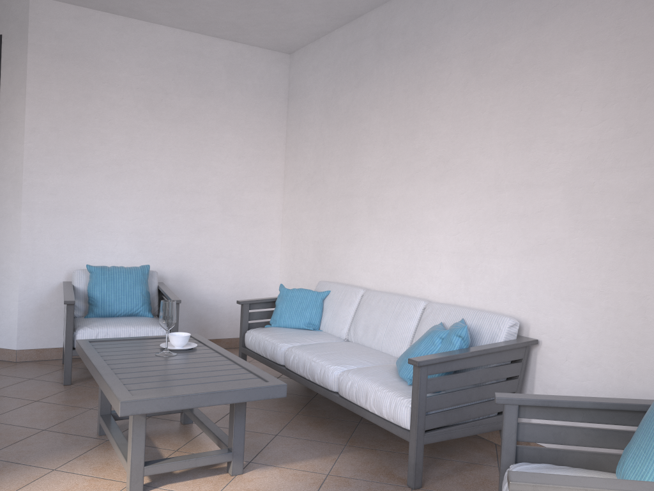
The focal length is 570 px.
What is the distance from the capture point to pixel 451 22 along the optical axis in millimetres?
3646

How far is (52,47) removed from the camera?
4.54 metres

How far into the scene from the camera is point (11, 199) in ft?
14.8

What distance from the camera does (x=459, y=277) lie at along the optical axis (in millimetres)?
3509

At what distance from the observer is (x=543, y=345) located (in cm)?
297

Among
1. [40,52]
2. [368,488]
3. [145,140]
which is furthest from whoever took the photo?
[145,140]

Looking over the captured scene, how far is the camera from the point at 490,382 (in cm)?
289

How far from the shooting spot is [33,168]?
4.51 m

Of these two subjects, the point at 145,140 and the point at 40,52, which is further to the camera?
the point at 145,140

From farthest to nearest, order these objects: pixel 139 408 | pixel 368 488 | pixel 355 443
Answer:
1. pixel 355 443
2. pixel 368 488
3. pixel 139 408

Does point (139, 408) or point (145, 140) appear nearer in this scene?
point (139, 408)

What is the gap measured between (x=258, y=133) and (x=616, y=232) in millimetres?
3631

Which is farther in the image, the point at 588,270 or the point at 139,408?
the point at 588,270

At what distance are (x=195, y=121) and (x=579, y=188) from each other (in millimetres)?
3501

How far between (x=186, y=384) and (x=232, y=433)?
372mm

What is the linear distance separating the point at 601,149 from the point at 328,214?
2.54 meters

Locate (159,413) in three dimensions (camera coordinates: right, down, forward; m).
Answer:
(-0.95, 0.95, 3.21)

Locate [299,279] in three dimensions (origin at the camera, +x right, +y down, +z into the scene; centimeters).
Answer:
(-26, 31, 530)

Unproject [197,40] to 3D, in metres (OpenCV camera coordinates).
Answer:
(-1.17, -1.86, 5.14)

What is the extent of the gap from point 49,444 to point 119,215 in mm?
2368

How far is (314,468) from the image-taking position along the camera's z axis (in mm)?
2768

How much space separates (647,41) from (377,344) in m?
2.23

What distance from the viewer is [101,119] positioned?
15.6 feet
